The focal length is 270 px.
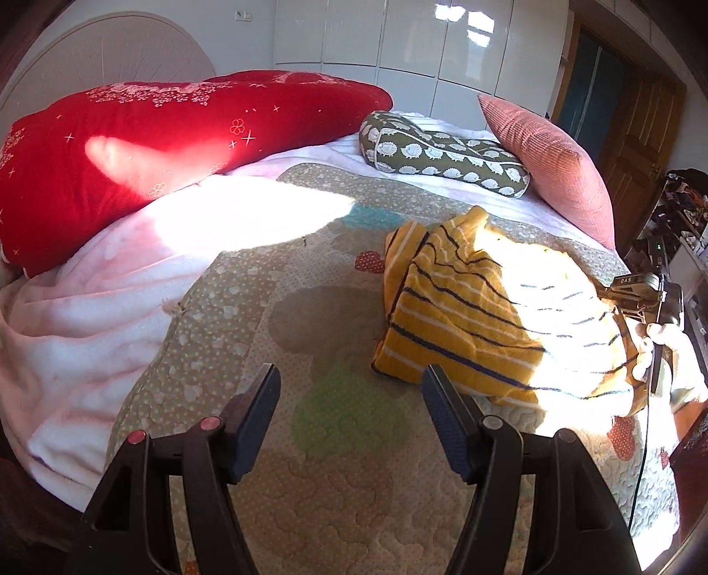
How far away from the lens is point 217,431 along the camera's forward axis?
68 millimetres

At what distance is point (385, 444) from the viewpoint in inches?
7.68

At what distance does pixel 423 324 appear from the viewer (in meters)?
0.228

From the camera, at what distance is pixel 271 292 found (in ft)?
0.926

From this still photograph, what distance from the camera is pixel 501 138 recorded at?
1.734 feet

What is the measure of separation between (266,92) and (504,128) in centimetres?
55.9

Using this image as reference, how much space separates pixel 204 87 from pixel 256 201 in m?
0.280

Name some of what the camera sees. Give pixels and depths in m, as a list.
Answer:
- pink pillow (553, 163): 0.374 m
- quilt (310, 464): 0.177 m

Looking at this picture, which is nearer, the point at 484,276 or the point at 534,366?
the point at 534,366

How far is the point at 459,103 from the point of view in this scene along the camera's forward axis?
1453 mm

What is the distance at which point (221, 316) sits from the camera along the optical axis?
10.08 inches

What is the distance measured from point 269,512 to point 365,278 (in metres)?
0.253

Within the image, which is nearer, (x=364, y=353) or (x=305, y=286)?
(x=364, y=353)

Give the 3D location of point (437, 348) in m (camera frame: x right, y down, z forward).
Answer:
(0.072, 0.043, 0.217)

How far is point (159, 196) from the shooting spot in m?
0.384

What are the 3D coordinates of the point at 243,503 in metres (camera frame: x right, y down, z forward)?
(-0.077, 0.146, 0.141)

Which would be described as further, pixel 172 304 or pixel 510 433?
pixel 172 304

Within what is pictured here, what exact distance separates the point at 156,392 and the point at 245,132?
1.504 feet
